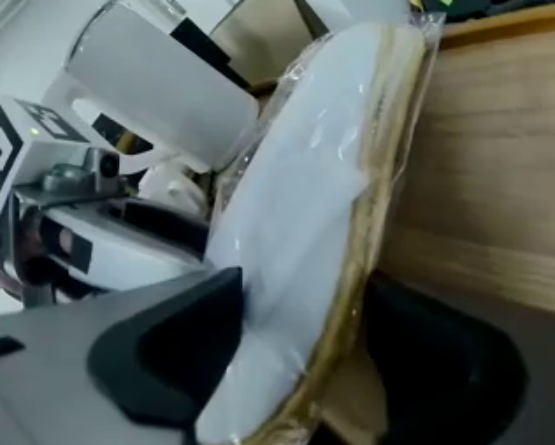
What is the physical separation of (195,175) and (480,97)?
38.5 cm

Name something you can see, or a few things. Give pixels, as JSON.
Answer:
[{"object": "slippers", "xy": [311, 171]}]

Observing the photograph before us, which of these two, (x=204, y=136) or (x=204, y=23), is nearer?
(x=204, y=136)

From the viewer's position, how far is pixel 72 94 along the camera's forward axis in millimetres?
262

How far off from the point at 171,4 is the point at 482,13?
3.309 metres

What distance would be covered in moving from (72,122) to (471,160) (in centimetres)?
39.5

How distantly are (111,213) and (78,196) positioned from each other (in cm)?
2.6

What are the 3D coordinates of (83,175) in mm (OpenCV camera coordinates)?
(-140, -26, 171)

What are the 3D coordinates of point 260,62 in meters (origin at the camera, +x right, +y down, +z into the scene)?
(-0.067, -0.523, 0.776)

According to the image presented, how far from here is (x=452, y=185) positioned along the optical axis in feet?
0.405

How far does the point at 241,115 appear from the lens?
358mm

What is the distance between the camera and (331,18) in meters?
0.510

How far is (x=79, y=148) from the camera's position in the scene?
174 mm

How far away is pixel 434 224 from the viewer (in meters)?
0.126

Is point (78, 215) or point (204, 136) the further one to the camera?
point (204, 136)

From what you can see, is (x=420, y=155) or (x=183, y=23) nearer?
(x=420, y=155)

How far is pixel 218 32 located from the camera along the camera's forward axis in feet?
2.611

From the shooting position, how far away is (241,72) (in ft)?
2.939
